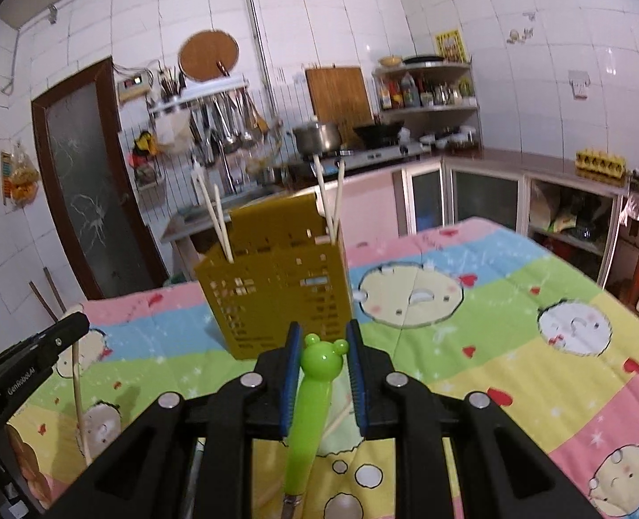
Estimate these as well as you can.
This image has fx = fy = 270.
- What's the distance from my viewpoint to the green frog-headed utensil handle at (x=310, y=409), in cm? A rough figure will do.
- 10 centimeters.
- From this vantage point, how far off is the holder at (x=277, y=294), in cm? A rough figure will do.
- 27 centimeters.
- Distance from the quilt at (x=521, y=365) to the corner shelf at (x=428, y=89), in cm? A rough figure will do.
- 204 centimeters.
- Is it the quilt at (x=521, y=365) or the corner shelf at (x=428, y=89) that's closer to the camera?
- The quilt.
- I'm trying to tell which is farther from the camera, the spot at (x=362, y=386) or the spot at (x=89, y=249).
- The spot at (x=89, y=249).
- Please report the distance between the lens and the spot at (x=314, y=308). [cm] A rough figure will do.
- 27 centimeters.
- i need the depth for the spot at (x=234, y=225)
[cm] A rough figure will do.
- 32 centimeters.
